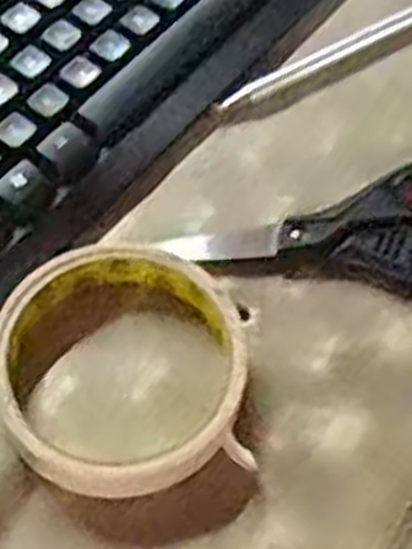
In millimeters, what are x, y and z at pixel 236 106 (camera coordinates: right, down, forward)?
(13, -72, 414)

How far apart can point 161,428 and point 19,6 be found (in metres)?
0.190

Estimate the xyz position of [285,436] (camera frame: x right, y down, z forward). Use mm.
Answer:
(27, 55, 345)

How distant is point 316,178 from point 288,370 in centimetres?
8.9

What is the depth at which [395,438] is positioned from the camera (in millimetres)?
348

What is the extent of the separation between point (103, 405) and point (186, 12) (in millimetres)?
173

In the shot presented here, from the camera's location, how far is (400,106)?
43.0 centimetres

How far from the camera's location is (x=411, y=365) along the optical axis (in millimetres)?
361

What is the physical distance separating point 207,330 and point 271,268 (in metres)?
0.035

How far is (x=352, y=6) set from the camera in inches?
17.04

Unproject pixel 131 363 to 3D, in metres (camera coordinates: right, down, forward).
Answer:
(-0.027, 0.032, 0.358)

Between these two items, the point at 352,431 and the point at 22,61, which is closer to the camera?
the point at 352,431

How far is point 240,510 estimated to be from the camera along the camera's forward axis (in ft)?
1.085

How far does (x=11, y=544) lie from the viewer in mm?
323

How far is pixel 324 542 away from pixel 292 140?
169 mm

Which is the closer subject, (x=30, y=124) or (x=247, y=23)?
(x=30, y=124)

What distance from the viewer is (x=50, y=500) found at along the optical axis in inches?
13.04

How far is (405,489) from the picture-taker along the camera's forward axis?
0.338 metres

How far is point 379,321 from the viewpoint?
369 millimetres

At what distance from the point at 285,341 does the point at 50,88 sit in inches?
5.37
